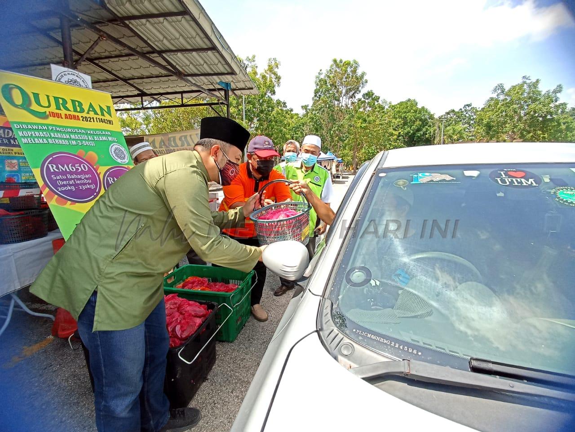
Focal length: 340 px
Q1. How far apart are the black plastic crate at (180, 369) and the red plastic bag of meat at (183, 318) in real space, point to point? In metres, please. Digits only.
A1. 0.24

Q2. Give the depth of the khaki shirt sleeve at (204, 221) relative to the camera. In metres, please. Digits only.
A2. 1.16

Q3. Depth to the green plastic crate at (221, 298), please. In metres, please. Digits only.
A3. 1.81

